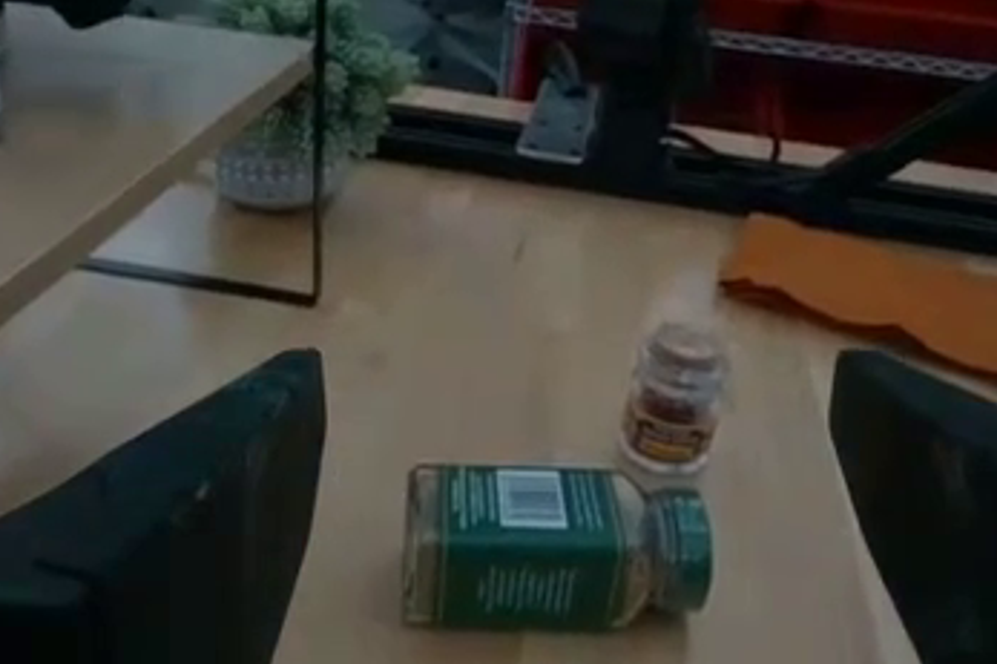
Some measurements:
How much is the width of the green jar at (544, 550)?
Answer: 0.054 metres
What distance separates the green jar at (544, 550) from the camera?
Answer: 0.313 metres
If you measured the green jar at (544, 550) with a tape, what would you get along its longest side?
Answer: 0.105 metres
